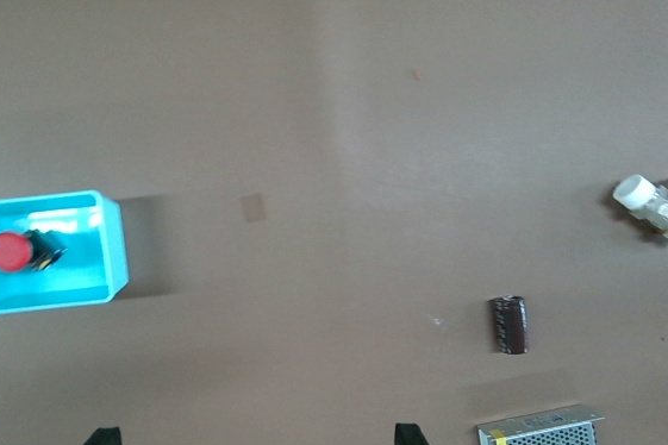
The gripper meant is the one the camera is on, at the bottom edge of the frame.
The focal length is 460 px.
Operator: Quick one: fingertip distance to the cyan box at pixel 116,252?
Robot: 36.2 centimetres
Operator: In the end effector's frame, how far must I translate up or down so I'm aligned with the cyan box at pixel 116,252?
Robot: up: 4.4 centimetres
